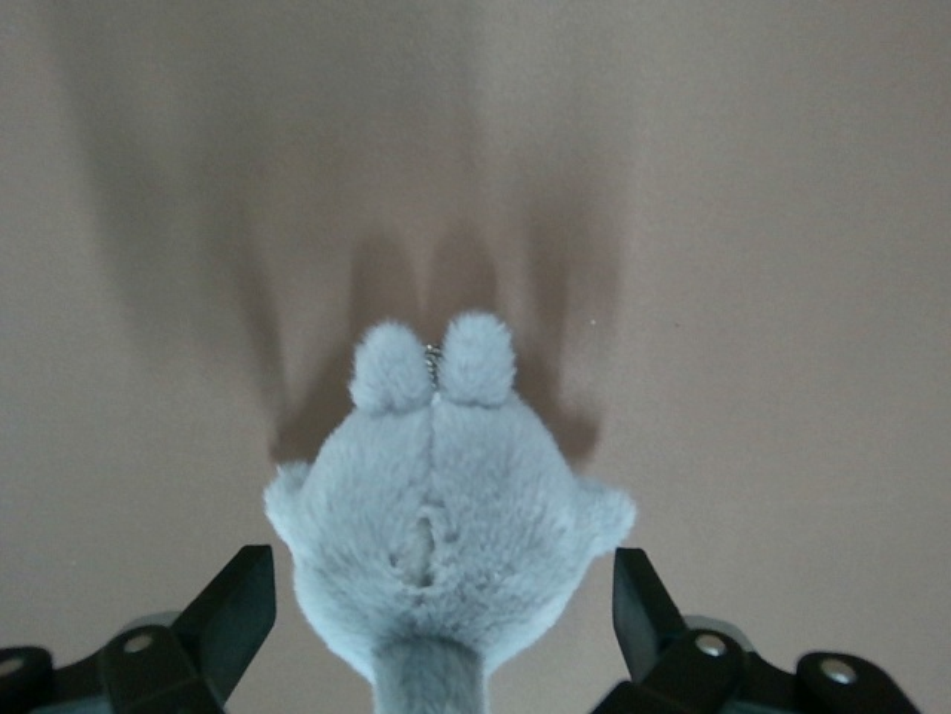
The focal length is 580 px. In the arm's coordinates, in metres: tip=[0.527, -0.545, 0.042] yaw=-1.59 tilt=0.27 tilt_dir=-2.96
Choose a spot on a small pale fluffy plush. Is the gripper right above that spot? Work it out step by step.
Small pale fluffy plush: pixel (440, 528)
Spot straight below the gripper: (444, 581)
Offset right in the picture: about 0.000 m
Offset up in the picture: about 0.027 m
Picture right, in the arm's axes = (cos(yaw), sin(yaw)) = (cos(-1.59), sin(-1.59)) = (-0.019, -1.000)
Picture up, in the arm's axes = (-sin(yaw), cos(yaw)) = (1.000, -0.019)
Move = offset right * picture right + offset up * picture up = 0.000 * (-0.019, -1.000) + 0.027 * (1.000, -0.019) = (0.027, -0.001) m
Goal = tip + move = (0.527, -0.545) + (0.027, -0.001) = (0.554, -0.546) m
Distance to move = sqrt(0.027^2 + (-0.001)^2) = 0.027 m
Lined up (within 0.02 m)? 0.027 >= 0.02, so no
